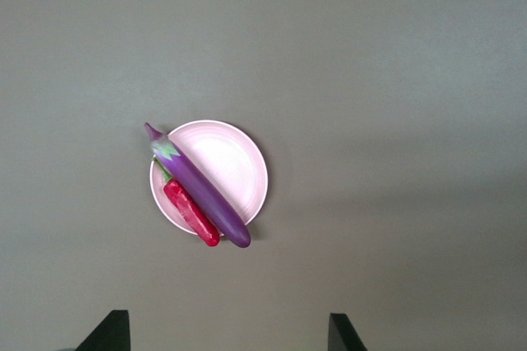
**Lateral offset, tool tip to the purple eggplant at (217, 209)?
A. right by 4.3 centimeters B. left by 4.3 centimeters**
B. left by 4.3 centimeters

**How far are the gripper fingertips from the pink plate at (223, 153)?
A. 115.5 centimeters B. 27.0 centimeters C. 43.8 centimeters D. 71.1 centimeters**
C. 43.8 centimeters

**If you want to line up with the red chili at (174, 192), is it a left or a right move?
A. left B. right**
A. left

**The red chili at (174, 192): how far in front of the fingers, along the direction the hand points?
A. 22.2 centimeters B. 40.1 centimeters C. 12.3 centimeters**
B. 40.1 centimeters

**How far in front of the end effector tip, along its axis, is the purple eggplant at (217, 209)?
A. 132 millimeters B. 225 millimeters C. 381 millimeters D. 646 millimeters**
C. 381 millimeters

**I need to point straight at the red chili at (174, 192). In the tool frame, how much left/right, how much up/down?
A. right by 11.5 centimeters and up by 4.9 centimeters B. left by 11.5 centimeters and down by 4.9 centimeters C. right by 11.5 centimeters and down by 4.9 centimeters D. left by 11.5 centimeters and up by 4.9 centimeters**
D. left by 11.5 centimeters and up by 4.9 centimeters

